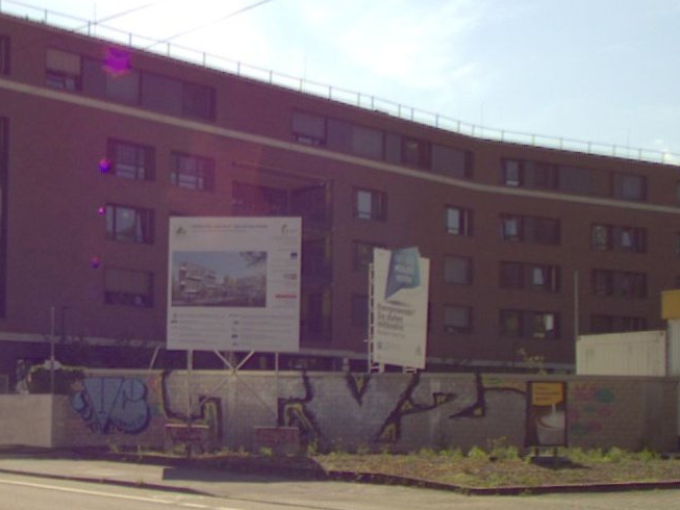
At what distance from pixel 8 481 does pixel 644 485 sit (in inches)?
436

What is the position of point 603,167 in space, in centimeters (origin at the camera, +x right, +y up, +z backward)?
(1629, 533, -7451)

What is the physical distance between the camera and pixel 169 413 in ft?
80.8

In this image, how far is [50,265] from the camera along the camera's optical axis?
144 feet

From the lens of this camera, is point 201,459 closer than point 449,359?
Yes

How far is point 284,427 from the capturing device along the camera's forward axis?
968 inches

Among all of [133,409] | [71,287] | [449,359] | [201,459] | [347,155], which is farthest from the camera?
[449,359]

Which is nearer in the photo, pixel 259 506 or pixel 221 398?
pixel 259 506

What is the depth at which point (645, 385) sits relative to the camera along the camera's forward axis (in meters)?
25.1

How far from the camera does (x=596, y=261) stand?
73350mm

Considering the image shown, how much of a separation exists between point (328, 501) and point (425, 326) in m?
23.5

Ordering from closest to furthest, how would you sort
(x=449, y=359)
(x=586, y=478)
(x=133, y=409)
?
(x=586, y=478), (x=133, y=409), (x=449, y=359)

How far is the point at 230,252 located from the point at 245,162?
29871 millimetres

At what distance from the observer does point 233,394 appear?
81.1 ft

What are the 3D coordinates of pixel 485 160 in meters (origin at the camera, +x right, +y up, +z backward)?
(8.42, 5.47, -68.79)

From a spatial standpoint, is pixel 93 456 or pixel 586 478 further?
pixel 93 456

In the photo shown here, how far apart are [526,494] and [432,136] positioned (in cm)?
4886

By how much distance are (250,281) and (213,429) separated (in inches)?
141

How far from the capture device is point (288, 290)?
24068mm

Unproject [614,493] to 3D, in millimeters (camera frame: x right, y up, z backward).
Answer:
(4291, -3777, -18095)

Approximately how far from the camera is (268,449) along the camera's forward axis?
75.7 feet

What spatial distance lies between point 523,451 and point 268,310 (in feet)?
21.2

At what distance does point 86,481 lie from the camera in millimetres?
18978
